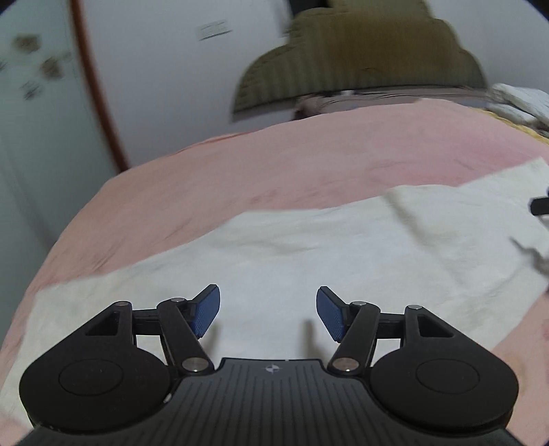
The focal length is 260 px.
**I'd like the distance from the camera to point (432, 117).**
Looking through the camera, point (432, 117) is about 61.0cm away.

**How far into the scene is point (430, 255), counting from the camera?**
The distance between the lens and point (430, 255) is 22.8cm.

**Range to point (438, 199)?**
The estimated depth of point (438, 199) from the camera is 28.5cm.

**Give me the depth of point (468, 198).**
From where the picture was taken, point (468, 198) is about 27.9cm away.

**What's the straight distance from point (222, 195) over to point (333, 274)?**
A straight line from point (222, 195) to point (333, 274) would be 25.4cm long.

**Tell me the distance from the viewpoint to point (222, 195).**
From the lens, point (222, 195) is about 42.2cm away.

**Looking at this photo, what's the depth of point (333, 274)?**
Looking through the camera, point (333, 274) is about 23.8cm away.

